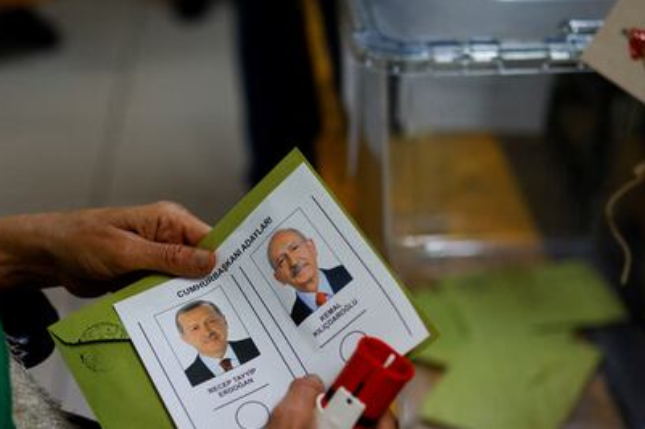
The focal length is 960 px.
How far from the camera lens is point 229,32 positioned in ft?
10.8

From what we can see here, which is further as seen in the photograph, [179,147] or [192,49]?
[192,49]

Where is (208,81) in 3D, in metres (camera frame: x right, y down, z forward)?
(-0.35, -0.41, 2.97)

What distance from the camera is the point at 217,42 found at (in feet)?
10.6

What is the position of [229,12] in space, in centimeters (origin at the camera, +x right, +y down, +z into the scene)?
(-33, -71, 344)

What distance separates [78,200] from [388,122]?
139 cm

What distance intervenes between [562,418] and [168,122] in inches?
67.5

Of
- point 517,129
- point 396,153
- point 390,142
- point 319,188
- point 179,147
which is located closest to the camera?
point 319,188

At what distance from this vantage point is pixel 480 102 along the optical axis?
5.30ft

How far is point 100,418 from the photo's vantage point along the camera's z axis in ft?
2.55

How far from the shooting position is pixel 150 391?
2.54 ft

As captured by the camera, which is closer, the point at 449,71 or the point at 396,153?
the point at 449,71

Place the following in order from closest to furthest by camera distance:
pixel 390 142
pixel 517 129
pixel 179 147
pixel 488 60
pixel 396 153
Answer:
pixel 488 60
pixel 390 142
pixel 396 153
pixel 517 129
pixel 179 147

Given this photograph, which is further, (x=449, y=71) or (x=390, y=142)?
(x=390, y=142)

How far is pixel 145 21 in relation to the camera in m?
3.35

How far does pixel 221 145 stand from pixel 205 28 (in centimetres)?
84

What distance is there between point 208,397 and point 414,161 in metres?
0.89

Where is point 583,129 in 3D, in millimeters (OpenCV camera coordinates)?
(453, -147, 1691)

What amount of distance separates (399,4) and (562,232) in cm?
71

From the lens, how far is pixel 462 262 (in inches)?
61.4

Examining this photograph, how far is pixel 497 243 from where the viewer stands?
157 cm

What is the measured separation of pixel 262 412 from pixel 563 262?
3.13 ft

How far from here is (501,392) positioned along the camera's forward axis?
1317mm
